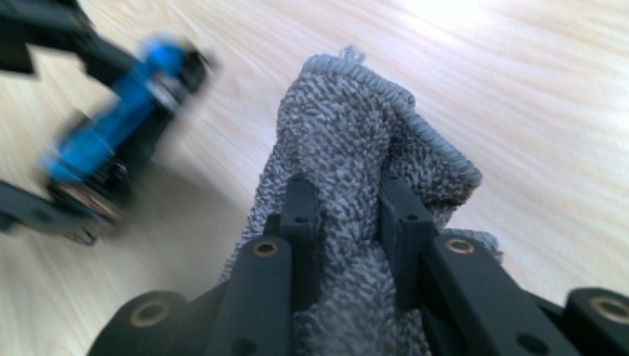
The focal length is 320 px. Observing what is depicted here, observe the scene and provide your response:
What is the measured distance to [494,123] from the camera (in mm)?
180

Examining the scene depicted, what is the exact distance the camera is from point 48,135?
245 mm

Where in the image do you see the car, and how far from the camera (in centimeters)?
[117,126], 13.5 centimeters

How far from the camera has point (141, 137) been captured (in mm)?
144

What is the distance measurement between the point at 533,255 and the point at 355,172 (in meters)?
0.113

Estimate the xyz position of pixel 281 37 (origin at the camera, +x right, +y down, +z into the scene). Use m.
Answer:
(-0.026, -0.109, 0.250)

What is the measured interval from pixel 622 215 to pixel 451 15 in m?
0.162

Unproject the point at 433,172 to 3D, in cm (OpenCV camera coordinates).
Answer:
(3.5, -0.1, 9.3)

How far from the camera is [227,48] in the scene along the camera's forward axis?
256mm

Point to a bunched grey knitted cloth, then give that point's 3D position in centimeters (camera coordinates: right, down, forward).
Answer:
(356, 140), at (1.1, -1.0, 8.5)

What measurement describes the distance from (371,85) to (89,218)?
12.0 centimetres

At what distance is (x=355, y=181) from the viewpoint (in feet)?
0.273

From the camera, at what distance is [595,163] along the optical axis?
0.523 ft

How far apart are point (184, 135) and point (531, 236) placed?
209 millimetres

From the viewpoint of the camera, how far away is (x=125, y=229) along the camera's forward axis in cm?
19.1

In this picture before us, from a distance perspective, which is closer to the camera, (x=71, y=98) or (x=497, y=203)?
(x=497, y=203)

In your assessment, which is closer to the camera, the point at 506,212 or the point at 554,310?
the point at 554,310

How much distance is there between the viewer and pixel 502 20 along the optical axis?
0.714 feet

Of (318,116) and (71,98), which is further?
(71,98)
